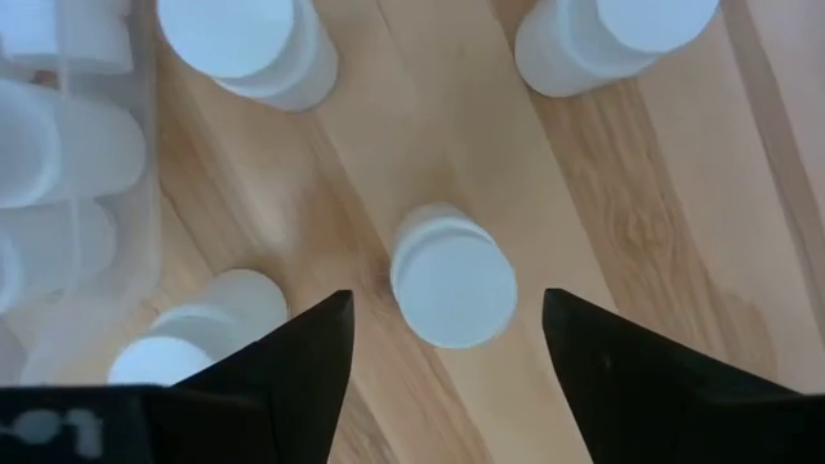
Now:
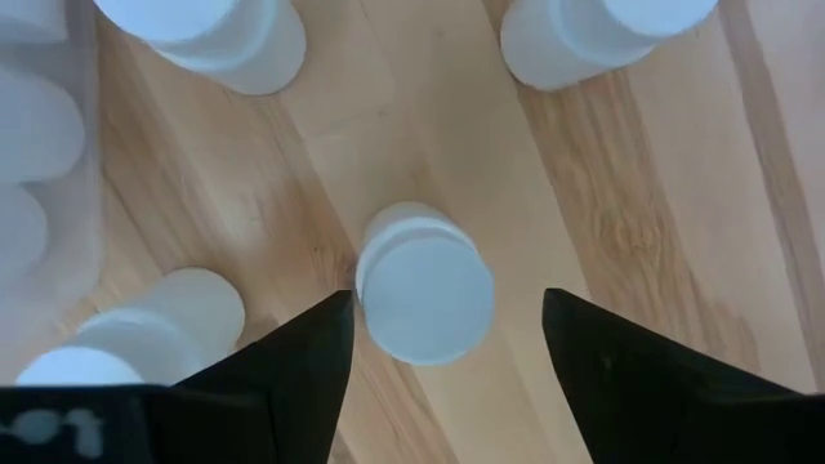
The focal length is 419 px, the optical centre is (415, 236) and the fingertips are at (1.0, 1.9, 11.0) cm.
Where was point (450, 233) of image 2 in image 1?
[474, 232]
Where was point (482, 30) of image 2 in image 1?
[498, 44]
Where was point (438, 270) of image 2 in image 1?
[466, 264]
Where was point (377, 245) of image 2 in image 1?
[407, 244]
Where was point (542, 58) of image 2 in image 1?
[554, 71]
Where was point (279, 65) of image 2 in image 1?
[315, 84]
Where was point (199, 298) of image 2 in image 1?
[249, 296]
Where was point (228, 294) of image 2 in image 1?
[272, 292]
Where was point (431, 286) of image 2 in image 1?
[459, 278]
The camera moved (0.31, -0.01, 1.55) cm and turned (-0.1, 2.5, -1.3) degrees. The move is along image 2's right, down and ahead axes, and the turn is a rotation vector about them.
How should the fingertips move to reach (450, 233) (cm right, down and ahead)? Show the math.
In image 1: (474, 232)
Lens distortion: small
Without the rotation = (474, 232) rotated by (0.1, -2.5, 1.3) degrees = (456, 232)
Parallax in x = 456 - 450 = 6 px, too small to triangulate
Depth by eye ≈ 11.7 cm
Right of the camera = (x - centre x) × depth / focal length = (450 - 415) × 11.7 / 419 = 1.0 cm
Down from the camera = (y - centre y) × depth / focal length = (233 - 236) × 11.7 / 419 = -0.1 cm
Offset = (right, down, depth) - fingertips = (1.0, -0.1, 11.7) - (1.0, 1.9, 11.0) = (0.0, -2.0, 0.7) cm
Between the fingers? maybe
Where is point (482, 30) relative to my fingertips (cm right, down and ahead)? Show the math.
In image 1: (498, 44)
Lens distortion: small, but the shift is too small to rely on once the turn is undone
Depth by eye ≈ 16.5 cm
Right of the camera = (x - centre x) × depth / focal length = (482 - 415) × 16.5 / 419 = 2.6 cm
Down from the camera = (y - centre y) × depth / focal length = (30 - 236) × 16.5 / 419 = -8.1 cm
Offset = (right, down, depth) - fingertips = (2.6, -8.1, 16.5) - (1.0, 1.9, 11.0) = (1.6, -10.0, 5.5) cm
Between the fingers? no
